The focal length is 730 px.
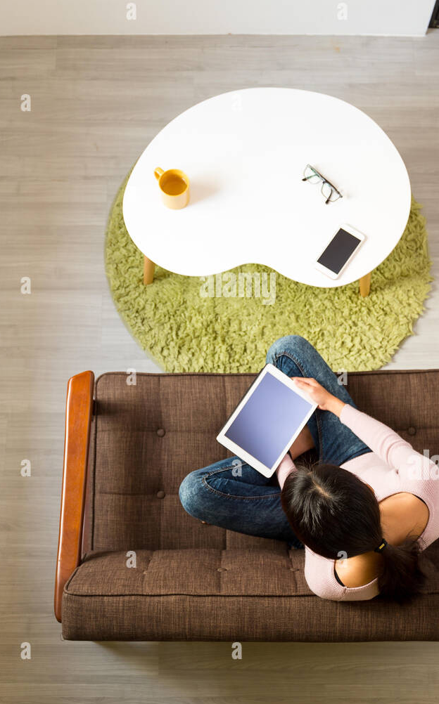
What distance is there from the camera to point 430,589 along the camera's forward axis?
1634 millimetres

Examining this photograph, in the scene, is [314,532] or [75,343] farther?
[75,343]

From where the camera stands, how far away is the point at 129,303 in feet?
8.63

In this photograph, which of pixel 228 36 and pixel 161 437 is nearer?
pixel 161 437

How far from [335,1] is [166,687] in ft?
8.36

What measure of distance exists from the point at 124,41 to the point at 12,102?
519mm

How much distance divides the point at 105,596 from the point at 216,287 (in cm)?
127

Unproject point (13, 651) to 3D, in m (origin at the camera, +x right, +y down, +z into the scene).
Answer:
(-0.66, 0.96, 2.39)

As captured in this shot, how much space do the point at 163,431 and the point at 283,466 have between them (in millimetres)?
369

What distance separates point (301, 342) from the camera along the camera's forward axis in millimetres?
2083

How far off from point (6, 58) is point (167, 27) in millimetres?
664

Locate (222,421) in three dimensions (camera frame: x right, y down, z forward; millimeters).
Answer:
(10, 198, 2096)

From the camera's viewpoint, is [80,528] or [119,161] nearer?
[80,528]

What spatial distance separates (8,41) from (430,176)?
70.6 inches

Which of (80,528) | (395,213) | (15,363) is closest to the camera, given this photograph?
(80,528)

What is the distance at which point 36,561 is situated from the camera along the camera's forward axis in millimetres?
2453

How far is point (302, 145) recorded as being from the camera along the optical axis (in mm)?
2277

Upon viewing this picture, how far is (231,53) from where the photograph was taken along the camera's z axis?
2.90 m

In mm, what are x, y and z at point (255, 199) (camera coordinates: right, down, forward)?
(113, -476, 2236)

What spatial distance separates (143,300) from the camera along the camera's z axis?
263 centimetres

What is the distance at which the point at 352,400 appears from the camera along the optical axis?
6.79ft

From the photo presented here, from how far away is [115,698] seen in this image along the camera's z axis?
235 centimetres

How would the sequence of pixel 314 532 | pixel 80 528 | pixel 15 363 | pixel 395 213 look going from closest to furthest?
1. pixel 314 532
2. pixel 80 528
3. pixel 395 213
4. pixel 15 363
